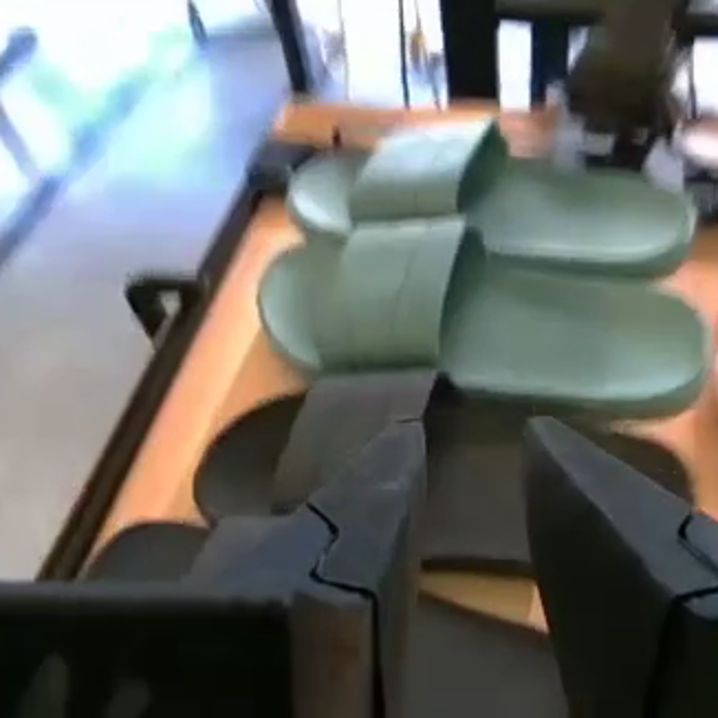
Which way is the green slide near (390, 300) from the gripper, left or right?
left
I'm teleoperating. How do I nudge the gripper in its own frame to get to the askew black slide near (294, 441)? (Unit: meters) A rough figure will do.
left: 0.06; down: 0.10; forward: 0.19
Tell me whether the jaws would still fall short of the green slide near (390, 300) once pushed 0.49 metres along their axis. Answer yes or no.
no
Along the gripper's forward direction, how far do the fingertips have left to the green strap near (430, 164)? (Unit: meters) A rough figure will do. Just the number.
0.35
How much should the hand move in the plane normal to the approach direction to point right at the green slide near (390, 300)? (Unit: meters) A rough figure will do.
left: 0.02; down: 0.06
